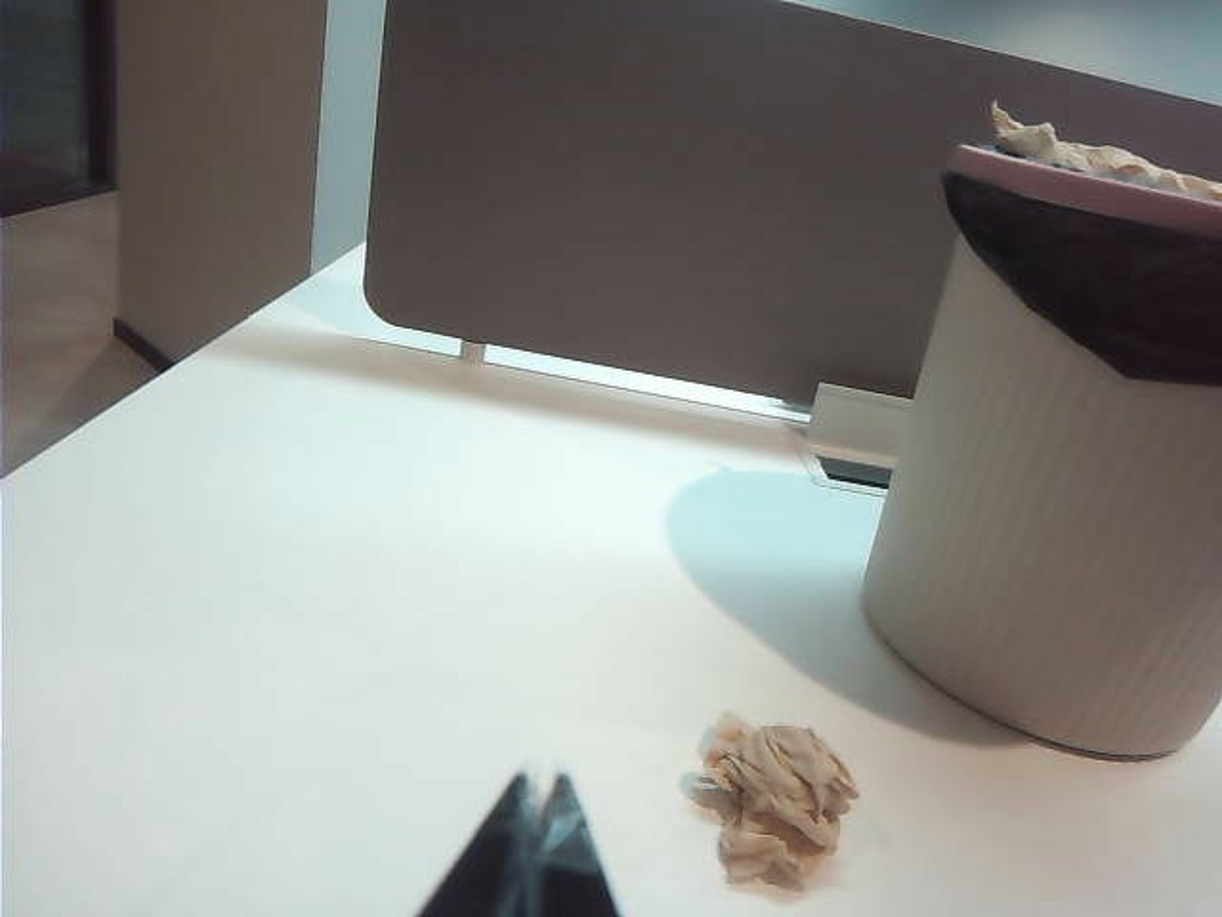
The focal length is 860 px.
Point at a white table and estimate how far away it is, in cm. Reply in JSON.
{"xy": [289, 631], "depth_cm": 40.0}
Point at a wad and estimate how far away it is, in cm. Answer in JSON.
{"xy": [774, 799], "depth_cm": 32.9}
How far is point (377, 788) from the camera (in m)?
0.33
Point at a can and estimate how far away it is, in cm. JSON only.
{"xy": [1053, 495], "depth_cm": 39.6}
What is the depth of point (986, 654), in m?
0.44
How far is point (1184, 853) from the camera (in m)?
0.38
